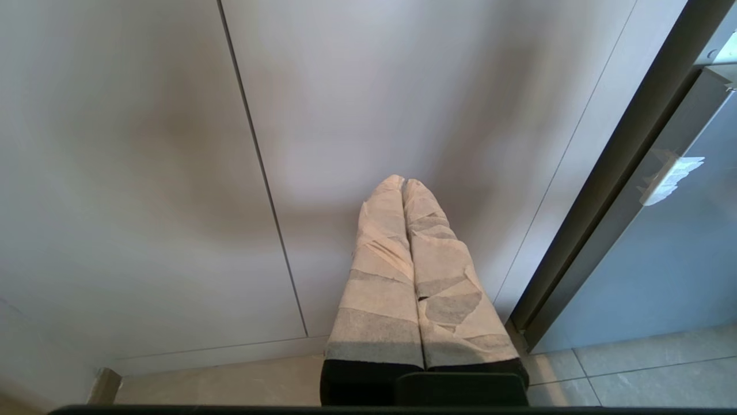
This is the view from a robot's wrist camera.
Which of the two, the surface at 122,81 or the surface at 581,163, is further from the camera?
the surface at 581,163
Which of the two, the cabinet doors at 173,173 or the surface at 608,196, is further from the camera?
the surface at 608,196
